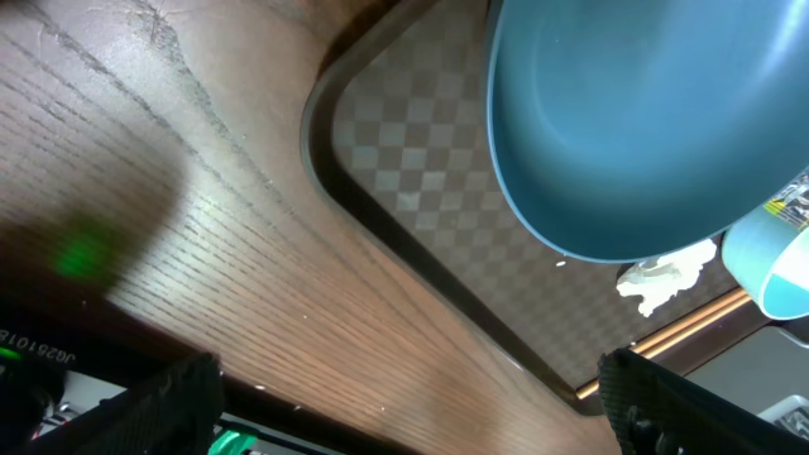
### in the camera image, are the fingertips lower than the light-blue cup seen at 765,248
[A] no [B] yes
B

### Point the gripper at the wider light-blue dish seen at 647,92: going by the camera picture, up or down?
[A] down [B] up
B

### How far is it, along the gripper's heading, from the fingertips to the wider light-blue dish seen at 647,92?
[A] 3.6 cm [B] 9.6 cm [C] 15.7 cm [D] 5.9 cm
C

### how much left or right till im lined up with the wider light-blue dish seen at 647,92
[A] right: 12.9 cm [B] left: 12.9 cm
A

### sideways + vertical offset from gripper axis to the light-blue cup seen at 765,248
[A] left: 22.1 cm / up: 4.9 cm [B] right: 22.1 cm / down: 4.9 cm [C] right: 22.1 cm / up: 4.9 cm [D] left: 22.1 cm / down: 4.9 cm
B

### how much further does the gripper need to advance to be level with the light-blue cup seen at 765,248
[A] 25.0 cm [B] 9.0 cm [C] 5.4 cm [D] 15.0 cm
D

